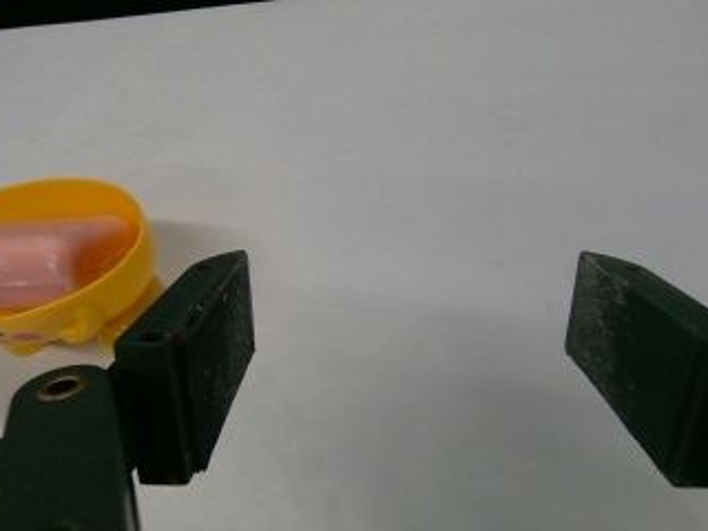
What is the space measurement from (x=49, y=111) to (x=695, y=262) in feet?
1.447

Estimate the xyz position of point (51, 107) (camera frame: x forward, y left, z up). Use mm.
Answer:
(387, 239, 126)

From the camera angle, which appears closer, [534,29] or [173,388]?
[173,388]

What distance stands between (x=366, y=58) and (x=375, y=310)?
0.197 meters

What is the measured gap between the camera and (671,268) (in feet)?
0.623

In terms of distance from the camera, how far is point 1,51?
1.563 feet

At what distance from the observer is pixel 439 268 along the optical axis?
0.215 metres

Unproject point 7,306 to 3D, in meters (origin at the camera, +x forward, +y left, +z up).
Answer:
(0.183, 0.129, -0.015)

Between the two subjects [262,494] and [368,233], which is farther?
[368,233]

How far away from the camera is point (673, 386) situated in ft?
0.236

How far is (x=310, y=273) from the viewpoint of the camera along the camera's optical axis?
0.755 feet

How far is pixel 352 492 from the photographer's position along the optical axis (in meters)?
0.169

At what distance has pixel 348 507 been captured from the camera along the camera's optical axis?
167mm

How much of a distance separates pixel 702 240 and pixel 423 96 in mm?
167

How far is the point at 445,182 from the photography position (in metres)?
0.243

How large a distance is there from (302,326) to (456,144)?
5.06 inches

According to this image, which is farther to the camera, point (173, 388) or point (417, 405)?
point (417, 405)

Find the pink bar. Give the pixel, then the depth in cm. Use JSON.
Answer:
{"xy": [1, 266], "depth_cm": 17.8}
